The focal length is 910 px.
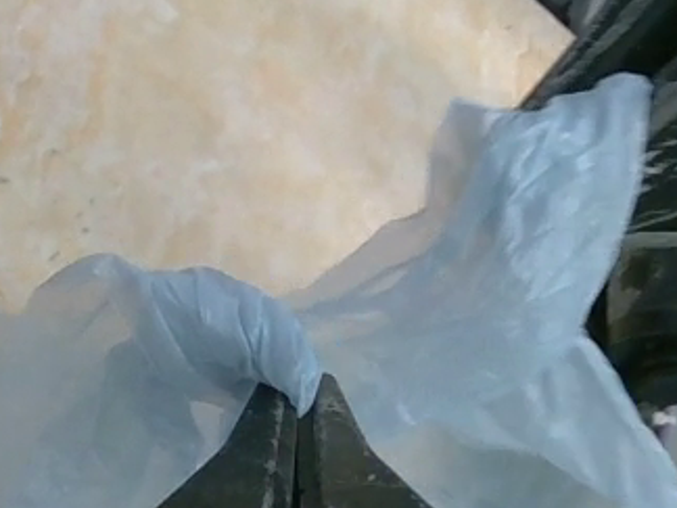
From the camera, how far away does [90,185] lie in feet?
1.38

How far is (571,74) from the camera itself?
159 mm

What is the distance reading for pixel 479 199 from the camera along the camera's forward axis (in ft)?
0.51

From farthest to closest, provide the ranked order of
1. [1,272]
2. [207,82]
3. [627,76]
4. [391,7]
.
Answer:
[391,7], [207,82], [1,272], [627,76]

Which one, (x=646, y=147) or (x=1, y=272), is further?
(x=1, y=272)

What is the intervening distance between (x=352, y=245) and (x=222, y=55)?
0.12 meters

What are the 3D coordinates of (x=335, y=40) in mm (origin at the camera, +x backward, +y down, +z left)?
(-531, -124, 3)

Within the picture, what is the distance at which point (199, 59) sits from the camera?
0.47 m

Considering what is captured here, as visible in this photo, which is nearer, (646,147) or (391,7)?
(646,147)

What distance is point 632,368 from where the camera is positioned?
0.43m

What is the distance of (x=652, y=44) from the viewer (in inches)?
6.28

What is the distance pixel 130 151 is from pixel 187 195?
3.5 centimetres

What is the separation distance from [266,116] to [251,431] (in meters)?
0.38

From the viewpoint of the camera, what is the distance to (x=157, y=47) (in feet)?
1.52

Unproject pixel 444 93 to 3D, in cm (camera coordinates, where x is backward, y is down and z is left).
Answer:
(-56.5, -9.9, -6.4)

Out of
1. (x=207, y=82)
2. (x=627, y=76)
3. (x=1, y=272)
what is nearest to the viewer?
(x=627, y=76)

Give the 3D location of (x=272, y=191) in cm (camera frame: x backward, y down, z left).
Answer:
(-47.6, -3.3, 3.5)

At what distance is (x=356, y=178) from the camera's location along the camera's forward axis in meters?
0.51

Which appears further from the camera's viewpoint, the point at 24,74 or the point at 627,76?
the point at 24,74

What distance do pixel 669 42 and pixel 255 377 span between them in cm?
9.2

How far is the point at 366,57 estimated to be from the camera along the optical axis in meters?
0.54

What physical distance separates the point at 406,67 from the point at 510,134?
411 mm
